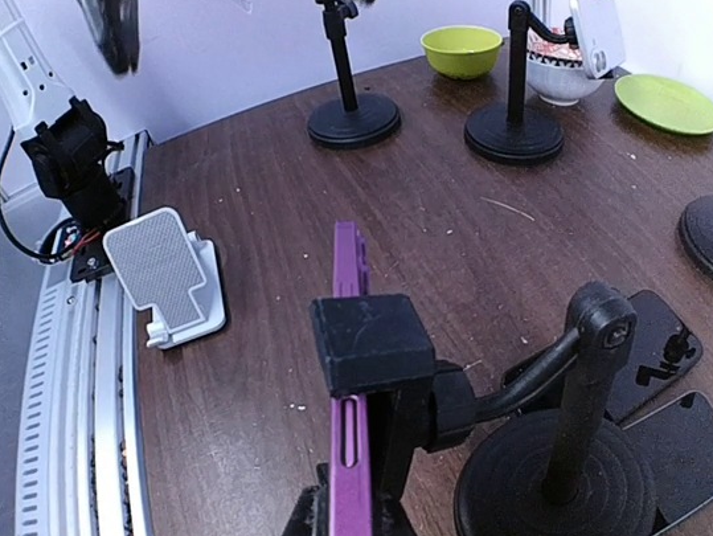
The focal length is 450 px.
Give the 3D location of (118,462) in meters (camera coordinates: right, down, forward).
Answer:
(-0.175, 0.145, 0.278)

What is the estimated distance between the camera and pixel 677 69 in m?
0.48

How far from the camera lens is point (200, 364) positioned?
0.33 m

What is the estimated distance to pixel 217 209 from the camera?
45.8 centimetres

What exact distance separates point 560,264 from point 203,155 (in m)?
0.44

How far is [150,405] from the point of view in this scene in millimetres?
310

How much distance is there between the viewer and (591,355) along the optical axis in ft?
0.38

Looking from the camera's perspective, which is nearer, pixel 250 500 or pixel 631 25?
pixel 250 500

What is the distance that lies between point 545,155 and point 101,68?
0.61 m

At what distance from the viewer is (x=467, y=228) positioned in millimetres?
381

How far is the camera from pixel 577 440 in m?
0.15

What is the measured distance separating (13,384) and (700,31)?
897 mm

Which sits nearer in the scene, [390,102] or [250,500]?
[250,500]

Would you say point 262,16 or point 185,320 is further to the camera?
point 262,16

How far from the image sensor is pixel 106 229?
0.45 metres

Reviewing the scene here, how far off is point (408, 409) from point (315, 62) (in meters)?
0.67

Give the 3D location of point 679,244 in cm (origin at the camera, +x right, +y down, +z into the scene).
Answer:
(28.5, -2.0, 32.6)

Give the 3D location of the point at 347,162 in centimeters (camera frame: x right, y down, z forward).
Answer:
(-1.0, -11.4, 47.6)

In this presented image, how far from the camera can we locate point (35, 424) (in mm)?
303

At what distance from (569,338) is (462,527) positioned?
0.441 ft

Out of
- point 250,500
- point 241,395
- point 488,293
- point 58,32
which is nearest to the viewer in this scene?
point 250,500

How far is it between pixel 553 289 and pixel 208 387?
0.891 ft

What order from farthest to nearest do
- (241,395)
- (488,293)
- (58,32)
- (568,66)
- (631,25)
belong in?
1. (631,25)
2. (58,32)
3. (568,66)
4. (488,293)
5. (241,395)
